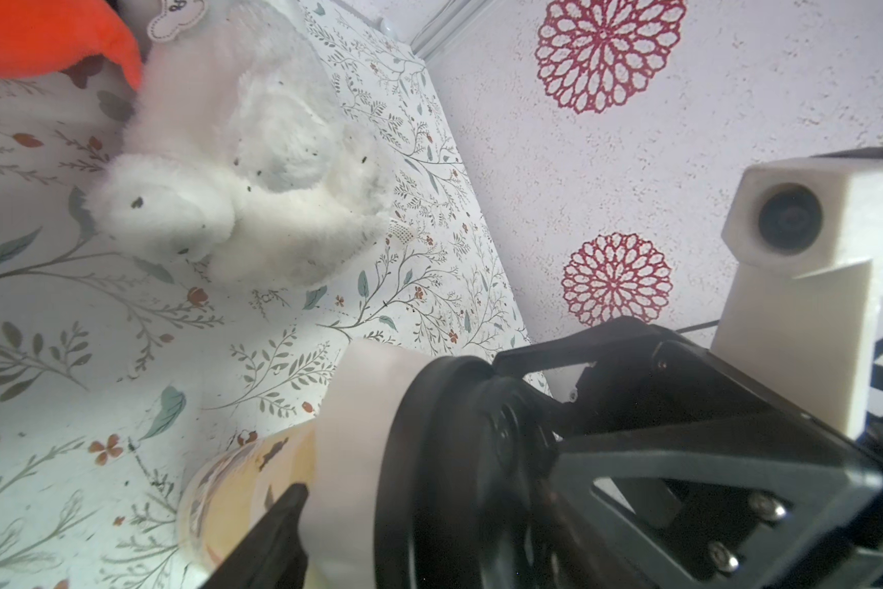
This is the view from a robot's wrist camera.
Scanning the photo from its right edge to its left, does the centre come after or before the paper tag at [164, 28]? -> before
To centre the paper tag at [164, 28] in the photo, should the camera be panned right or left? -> left
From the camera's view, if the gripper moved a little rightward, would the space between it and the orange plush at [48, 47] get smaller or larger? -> larger
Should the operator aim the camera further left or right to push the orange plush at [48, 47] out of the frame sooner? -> right
